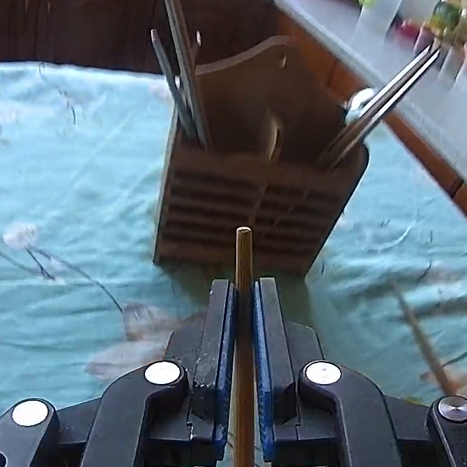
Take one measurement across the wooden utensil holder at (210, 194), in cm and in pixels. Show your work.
True size ≈ 14.4 cm
Edges: (161, 189), (339, 216)
Size in pixels = sqrt((339 - 161)^2 + (216 - 189)^2) = 180 px
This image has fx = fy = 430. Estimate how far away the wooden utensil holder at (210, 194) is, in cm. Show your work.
Distance from the camera = focal length * true size / size in pixels = 430 * 14.4 / 180 = 34.4 cm
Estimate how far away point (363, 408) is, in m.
0.063
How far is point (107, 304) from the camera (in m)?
0.302
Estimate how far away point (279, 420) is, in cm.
6.6
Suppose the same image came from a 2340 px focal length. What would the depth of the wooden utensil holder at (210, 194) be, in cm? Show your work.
Distance from the camera = focal length * true size / size in pixels = 2340 * 14.4 / 180 = 187.2 cm
